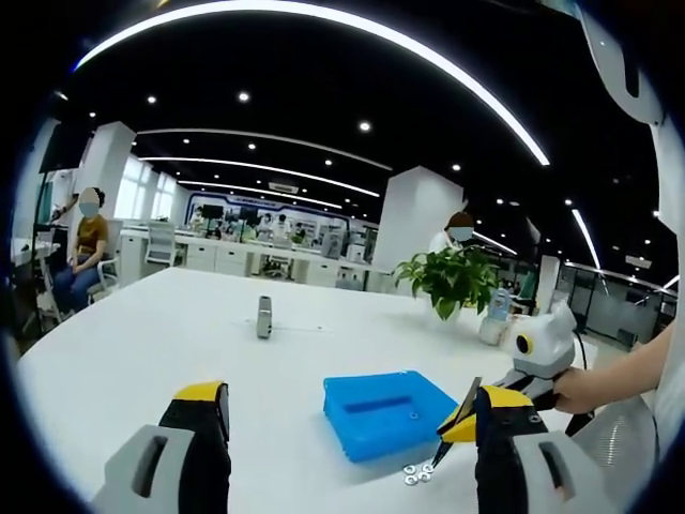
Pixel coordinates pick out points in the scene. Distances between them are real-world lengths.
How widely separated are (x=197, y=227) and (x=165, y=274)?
14.815ft

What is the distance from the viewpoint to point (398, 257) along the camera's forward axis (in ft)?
10.750

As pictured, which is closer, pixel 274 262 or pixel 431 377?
pixel 431 377

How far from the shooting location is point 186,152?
10.125 feet

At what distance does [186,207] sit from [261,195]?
2.399 meters

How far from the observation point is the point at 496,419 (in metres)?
0.063

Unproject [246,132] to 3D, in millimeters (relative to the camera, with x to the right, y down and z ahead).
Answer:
(-1753, -2353, 2771)

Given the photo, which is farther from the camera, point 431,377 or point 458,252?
point 458,252

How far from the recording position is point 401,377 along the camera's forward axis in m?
0.336

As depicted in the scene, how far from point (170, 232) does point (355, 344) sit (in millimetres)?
2542

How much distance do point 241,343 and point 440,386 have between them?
16.52 inches

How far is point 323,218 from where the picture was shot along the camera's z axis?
17.055 ft

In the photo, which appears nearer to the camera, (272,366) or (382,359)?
(272,366)

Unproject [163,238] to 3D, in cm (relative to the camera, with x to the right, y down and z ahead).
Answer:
(-217.2, -45.3, 183.6)

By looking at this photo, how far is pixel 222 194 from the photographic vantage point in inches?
193.65

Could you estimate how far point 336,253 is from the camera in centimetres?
339.7

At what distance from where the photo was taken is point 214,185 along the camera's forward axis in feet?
15.748
